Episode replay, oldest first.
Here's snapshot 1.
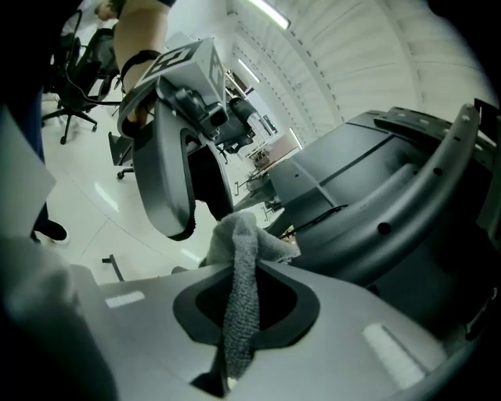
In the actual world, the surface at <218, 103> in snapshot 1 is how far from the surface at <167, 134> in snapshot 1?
About 3.2 inches.
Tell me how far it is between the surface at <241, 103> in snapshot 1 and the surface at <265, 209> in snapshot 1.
About 122.9 inches.
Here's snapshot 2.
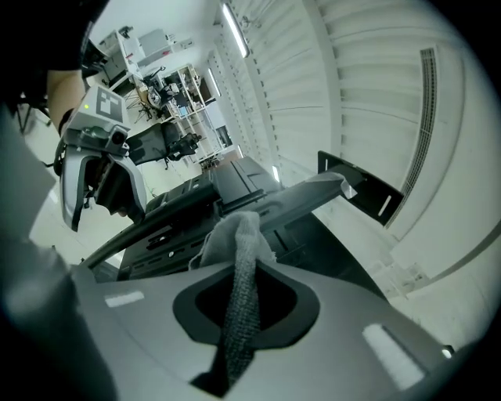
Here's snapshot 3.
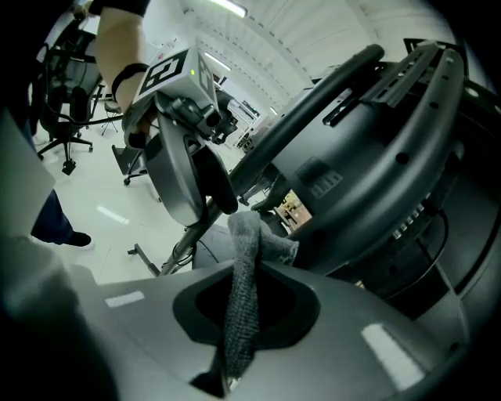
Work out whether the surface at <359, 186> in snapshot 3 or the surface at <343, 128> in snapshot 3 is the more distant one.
The surface at <343, 128> in snapshot 3.
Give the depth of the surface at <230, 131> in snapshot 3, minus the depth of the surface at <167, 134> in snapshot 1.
110.5 inches.
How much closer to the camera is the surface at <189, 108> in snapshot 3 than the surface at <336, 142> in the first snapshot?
10.8 inches.
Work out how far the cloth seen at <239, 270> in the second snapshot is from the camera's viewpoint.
About 3.5 inches.
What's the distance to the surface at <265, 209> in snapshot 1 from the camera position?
About 148.3 inches.
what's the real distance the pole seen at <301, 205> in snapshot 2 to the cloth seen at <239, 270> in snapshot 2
About 5.9 inches.
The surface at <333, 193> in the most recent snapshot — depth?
About 7.0 inches.
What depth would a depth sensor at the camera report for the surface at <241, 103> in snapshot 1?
About 38.0 inches.
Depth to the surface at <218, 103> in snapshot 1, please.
About 4.2 inches.
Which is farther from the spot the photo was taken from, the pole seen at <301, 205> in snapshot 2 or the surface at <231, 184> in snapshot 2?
The surface at <231, 184> in snapshot 2.
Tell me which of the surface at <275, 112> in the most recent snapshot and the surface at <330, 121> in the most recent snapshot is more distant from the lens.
The surface at <275, 112> in the most recent snapshot.
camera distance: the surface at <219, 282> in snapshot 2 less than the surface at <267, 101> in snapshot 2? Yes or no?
Yes.
